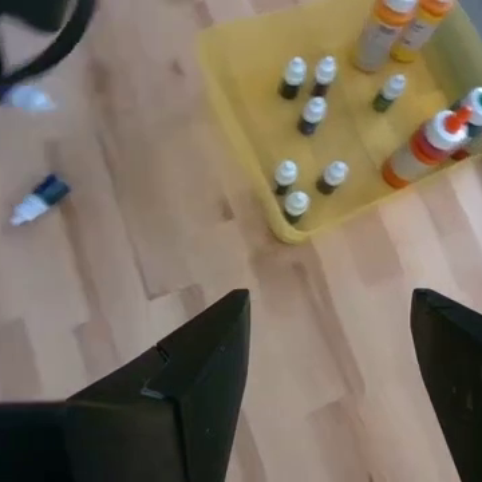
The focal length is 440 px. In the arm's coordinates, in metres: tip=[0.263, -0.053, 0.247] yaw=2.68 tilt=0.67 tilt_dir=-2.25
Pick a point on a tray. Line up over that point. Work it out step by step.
Tray: pixel (249, 47)
Where the gripper would land: (255, 350)
Offset right in the picture ≈ -0.018 m
Offset up in the picture ≈ 0.256 m
Picture right, in the arm's axes = (cos(yaw), sin(yaw)) = (cos(2.68), sin(2.68)) = (-0.895, 0.445)
Picture up, in the arm's axes = (-sin(yaw), cos(yaw)) = (-0.445, -0.895)
Move = offset right × picture right + offset up × picture up = -0.018 × (-0.895, 0.445) + 0.256 × (-0.445, -0.895) = (-0.098, -0.237) m
Target = tip + move = (0.263, -0.053) + (-0.098, -0.237) = (0.165, -0.290) m
Distance to move = √((-0.098)² + (-0.237)²) = 0.256 m
Lined up already (within 0.02 m)? 0.256 ≥ 0.02, so no
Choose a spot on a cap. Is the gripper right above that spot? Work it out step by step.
Cap: pixel (326, 67)
Where the gripper would land: (255, 350)
Offset right in the picture ≈ 0.051 m
Offset up in the picture ≈ 0.244 m
Picture right, in the arm's axes = (cos(yaw), sin(yaw)) = (cos(2.68), sin(2.68)) = (-0.895, 0.445)
Picture up, in the arm's axes = (-sin(yaw), cos(yaw)) = (-0.445, -0.895)
Move = offset right × picture right + offset up × picture up = 0.051 × (-0.895, 0.445) + 0.244 × (-0.445, -0.895) = (-0.154, -0.196) m
Target = tip + move = (0.263, -0.053) + (-0.154, -0.196) = (0.109, -0.249) m
Distance to move = √((-0.154)² + (-0.196)²) = 0.249 m
Lined up (within 0.02 m)? 0.249 ≥ 0.02, so no
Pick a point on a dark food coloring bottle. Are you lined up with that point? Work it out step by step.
Dark food coloring bottle: pixel (296, 68)
Where the gripper would land: (255, 350)
Offset right in the picture ≈ 0.025 m
Offset up in the picture ≈ 0.238 m
Picture right, in the arm's axes = (cos(yaw), sin(yaw)) = (cos(2.68), sin(2.68)) = (-0.895, 0.445)
Picture up, in the arm's axes = (-sin(yaw), cos(yaw)) = (-0.445, -0.895)
Move = offset right × picture right + offset up × picture up = 0.025 × (-0.895, 0.445) + 0.238 × (-0.445, -0.895) = (-0.128, -0.202) m
Target = tip + move = (0.263, -0.053) + (-0.128, -0.202) = (0.135, -0.255) m
Distance to move = √((-0.128)² + (-0.202)²) = 0.239 m
Lined up (within 0.02 m)? 0.239 ≥ 0.02, so no
